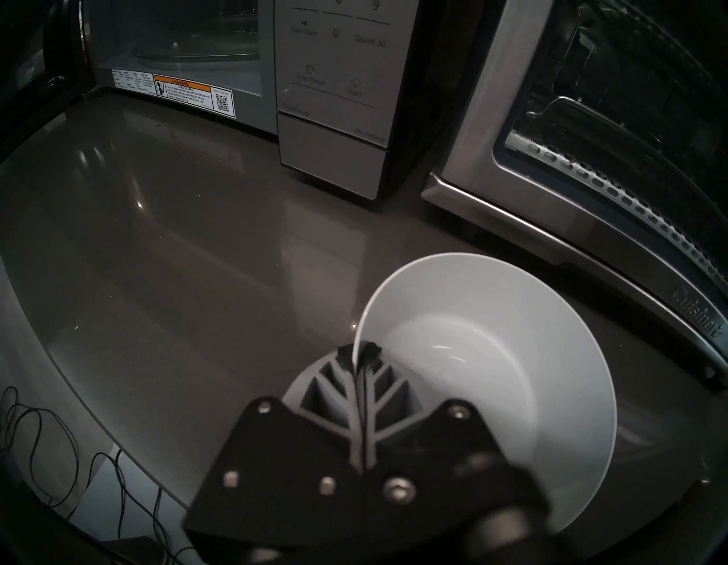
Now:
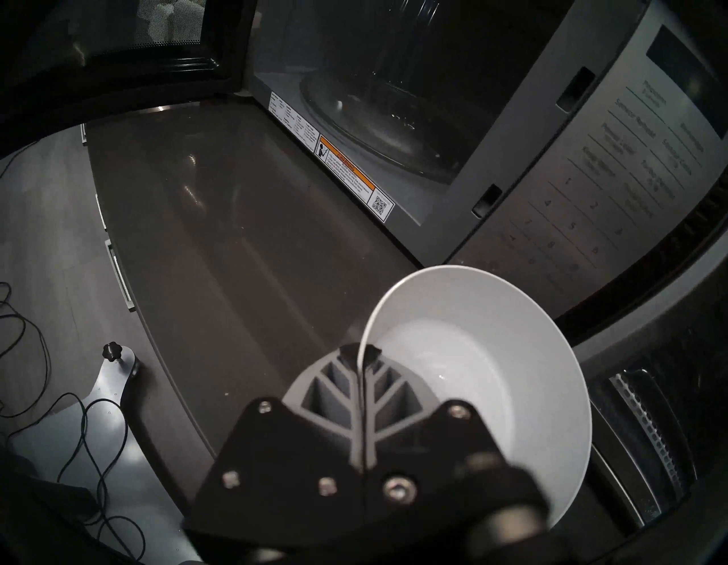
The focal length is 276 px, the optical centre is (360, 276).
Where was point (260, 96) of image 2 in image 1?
[107, 81]
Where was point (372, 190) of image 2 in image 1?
[210, 92]
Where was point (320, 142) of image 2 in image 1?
[156, 81]
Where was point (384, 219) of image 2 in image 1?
[232, 113]
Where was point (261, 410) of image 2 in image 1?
on the gripper
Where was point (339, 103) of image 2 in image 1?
[174, 44]
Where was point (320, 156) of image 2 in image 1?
[162, 94]
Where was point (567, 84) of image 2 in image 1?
out of view
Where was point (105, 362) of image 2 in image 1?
hidden
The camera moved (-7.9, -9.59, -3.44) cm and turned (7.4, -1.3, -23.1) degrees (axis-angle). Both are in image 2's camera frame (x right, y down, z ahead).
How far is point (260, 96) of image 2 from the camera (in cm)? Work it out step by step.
In image 1: (107, 81)
Lens distortion: too large to triangulate
Estimated depth ≈ 37.8 cm
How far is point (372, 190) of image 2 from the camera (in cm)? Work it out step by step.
In image 1: (210, 92)
Lens distortion: too large to triangulate
Estimated depth ≈ 30.2 cm
